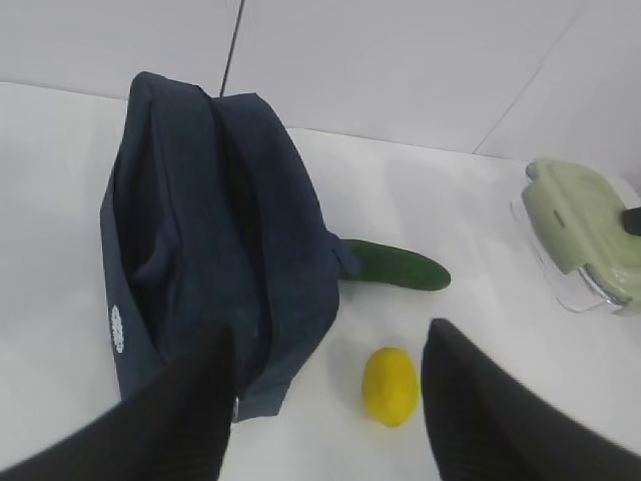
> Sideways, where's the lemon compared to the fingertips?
57 mm right to line up with the lemon.
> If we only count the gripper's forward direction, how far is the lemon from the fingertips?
247 mm forward.
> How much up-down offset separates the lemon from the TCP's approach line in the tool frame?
Roughly 210 mm down.
